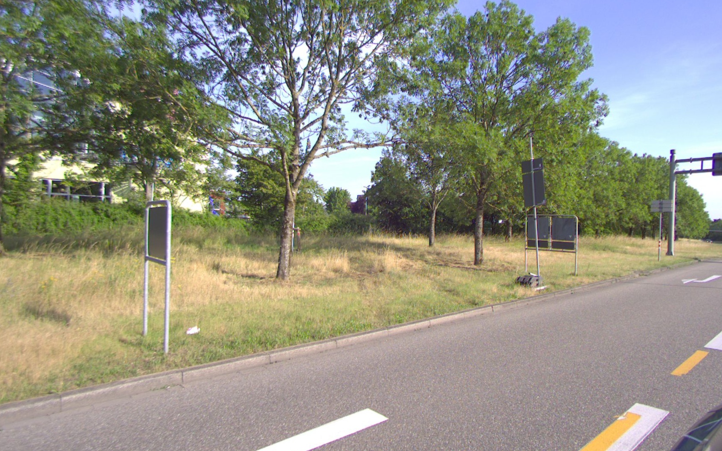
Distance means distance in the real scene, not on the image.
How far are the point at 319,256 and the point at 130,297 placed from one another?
783 cm

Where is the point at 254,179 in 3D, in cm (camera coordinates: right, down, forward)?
(-756, -316, 2998)

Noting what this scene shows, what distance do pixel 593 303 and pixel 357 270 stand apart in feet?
23.5

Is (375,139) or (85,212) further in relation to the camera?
(85,212)

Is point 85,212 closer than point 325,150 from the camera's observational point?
No

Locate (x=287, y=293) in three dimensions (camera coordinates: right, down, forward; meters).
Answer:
(-1.60, 1.41, 9.17)

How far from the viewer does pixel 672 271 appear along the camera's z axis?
1734 cm

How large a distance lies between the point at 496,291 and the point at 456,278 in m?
2.60

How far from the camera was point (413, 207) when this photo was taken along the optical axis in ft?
129

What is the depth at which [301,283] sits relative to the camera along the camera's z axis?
1090 cm

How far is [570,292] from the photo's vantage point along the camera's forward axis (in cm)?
1076

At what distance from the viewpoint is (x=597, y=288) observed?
462 inches

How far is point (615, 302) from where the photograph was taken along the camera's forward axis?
936 centimetres

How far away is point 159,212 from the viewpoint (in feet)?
87.4

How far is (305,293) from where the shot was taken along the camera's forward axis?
30.0 ft

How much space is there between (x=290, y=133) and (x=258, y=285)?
376cm

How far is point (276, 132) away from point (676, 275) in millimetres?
15375

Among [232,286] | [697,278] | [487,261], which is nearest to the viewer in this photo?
[232,286]

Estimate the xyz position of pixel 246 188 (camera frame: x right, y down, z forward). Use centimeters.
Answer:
(-817, -253, 3013)

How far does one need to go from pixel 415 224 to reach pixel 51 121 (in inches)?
1242

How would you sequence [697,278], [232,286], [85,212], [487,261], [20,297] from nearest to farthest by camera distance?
[20,297] → [232,286] → [697,278] → [487,261] → [85,212]

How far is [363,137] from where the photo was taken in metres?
11.0

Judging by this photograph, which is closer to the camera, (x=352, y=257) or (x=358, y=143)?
(x=358, y=143)
